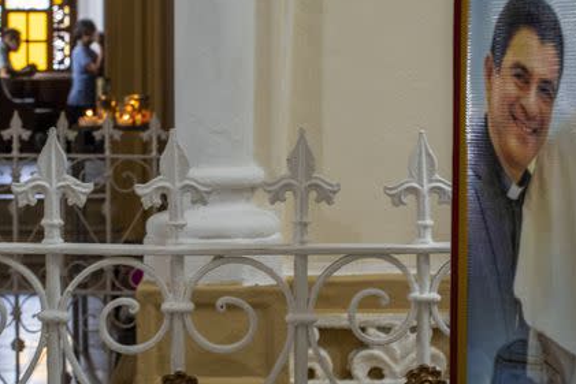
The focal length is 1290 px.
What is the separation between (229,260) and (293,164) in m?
0.26

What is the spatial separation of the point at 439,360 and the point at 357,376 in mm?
233

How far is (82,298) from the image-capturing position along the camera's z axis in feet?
27.4

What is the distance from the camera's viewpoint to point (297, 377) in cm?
277

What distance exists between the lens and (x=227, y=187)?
3.36m

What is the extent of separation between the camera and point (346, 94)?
12.0ft

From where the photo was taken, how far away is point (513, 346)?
1.85 m

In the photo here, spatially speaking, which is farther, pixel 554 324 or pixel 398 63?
pixel 398 63

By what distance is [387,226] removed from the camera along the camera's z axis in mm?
3680

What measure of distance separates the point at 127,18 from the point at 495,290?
10346mm

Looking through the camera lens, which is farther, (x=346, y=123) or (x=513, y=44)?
(x=346, y=123)

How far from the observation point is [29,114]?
48.9ft

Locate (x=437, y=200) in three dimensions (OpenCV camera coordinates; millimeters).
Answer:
(429, 24, 3719)

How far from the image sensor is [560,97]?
1.78 metres

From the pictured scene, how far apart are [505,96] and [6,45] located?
14.0 m

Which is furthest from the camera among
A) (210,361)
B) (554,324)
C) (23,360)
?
(23,360)

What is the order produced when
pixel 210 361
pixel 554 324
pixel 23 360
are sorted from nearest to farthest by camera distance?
pixel 554 324, pixel 210 361, pixel 23 360

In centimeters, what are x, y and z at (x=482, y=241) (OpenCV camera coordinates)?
(28, 7, 188)

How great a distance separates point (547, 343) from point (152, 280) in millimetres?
1621

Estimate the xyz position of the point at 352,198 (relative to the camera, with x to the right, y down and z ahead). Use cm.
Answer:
(18, 2, 367)

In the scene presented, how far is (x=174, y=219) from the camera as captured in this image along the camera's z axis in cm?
279

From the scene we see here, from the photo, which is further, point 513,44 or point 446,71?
point 446,71

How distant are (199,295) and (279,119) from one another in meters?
0.61
